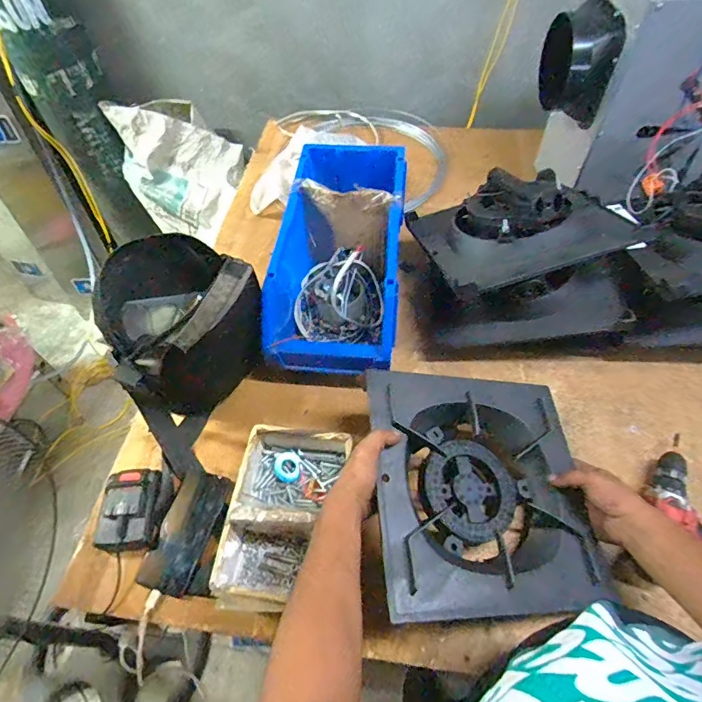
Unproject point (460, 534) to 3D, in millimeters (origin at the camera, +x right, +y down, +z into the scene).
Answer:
(137, 229, 568)

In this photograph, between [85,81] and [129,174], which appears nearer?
[85,81]

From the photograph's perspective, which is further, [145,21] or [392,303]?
[145,21]

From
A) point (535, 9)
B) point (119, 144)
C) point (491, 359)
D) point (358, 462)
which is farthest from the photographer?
point (119, 144)

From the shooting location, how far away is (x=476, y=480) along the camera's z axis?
624 mm

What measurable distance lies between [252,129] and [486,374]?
46.04 inches

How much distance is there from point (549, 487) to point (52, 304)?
223.1 centimetres

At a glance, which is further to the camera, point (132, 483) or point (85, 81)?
point (85, 81)

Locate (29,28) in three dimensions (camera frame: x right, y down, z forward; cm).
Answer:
(-79.9, -80.2, 113.0)

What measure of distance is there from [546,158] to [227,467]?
3.187 feet

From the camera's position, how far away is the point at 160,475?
2.221 feet

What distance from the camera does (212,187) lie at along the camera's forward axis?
1.431m

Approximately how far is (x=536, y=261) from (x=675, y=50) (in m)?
0.499

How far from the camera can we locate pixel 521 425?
25.31 inches

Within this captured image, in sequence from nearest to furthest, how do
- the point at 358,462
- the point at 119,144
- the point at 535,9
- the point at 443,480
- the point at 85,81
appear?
1. the point at 358,462
2. the point at 443,480
3. the point at 535,9
4. the point at 85,81
5. the point at 119,144

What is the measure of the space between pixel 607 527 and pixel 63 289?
2.081 m

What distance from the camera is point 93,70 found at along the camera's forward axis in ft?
4.171

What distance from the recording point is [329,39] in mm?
1221

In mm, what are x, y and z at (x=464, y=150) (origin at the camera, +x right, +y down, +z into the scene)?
(287, -507, 1149)

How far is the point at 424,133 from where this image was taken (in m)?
1.175

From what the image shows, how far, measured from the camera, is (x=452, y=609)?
18.93 inches

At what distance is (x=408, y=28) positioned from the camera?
1.122 metres

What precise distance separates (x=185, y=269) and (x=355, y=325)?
1.008 ft
